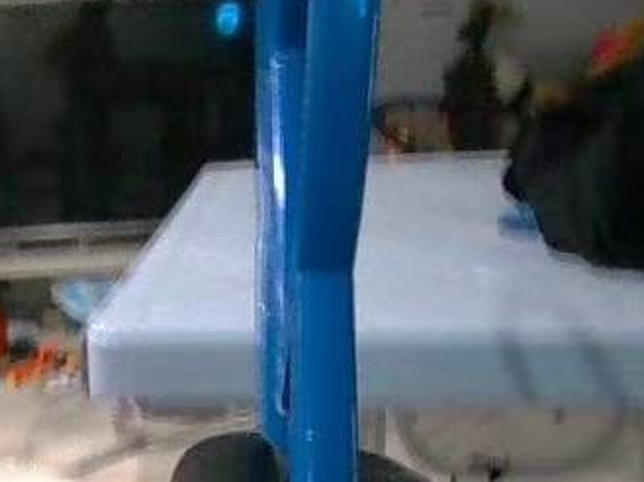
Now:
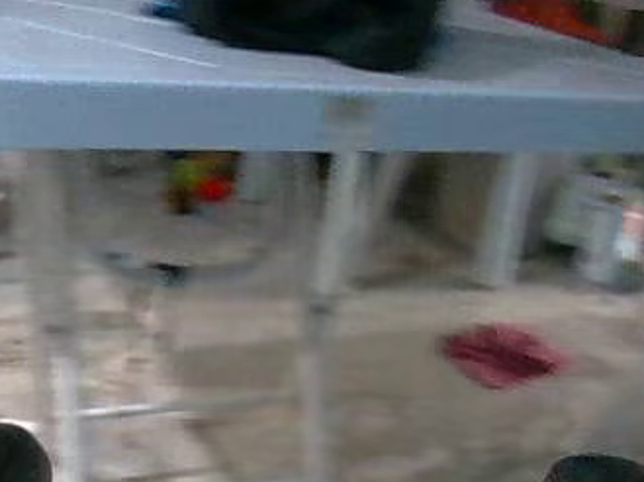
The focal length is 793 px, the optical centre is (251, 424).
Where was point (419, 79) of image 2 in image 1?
out of view
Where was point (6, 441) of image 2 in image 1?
on the gripper
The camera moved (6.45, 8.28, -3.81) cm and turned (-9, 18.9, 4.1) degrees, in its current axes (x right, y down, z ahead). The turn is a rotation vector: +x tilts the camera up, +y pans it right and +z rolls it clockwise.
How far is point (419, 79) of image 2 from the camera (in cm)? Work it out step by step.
In image 1: out of view, so can't triangulate
Estimated depth ~ 56.6 cm
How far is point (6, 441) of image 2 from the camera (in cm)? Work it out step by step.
In image 1: it moves with the camera, so can't triangulate
Estimated depth ~ 9.3 cm
